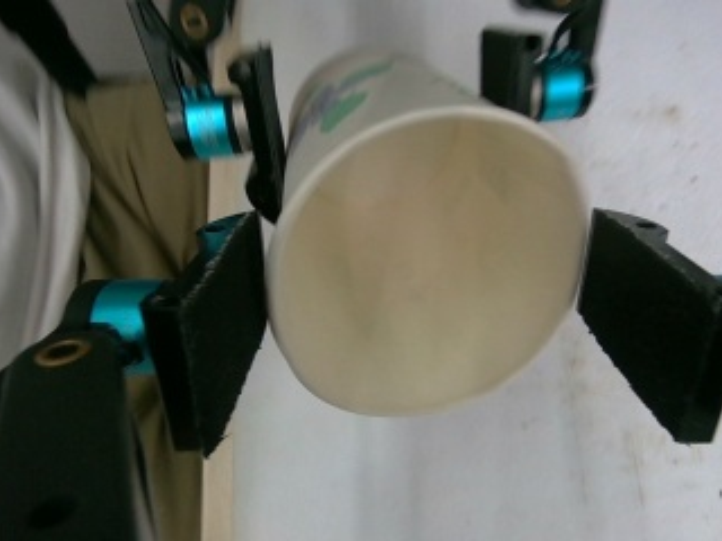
Q1. Find the distance between point 698,409 and the camera.
A1. 7.6 cm.

Q2. Of the two, point 490,501 and point 441,287, which is closest to the camera?
A2. Point 441,287.

Q3. Checking: how far is point 659,75 from my camera right now?
A3. 23.6 cm.

Q4. Say the depth of point 682,474.
A4. 19.4 cm.

Q5. From the camera's point of view, is point 565,373 more than 49 cm away? Yes or no?
A5. No.

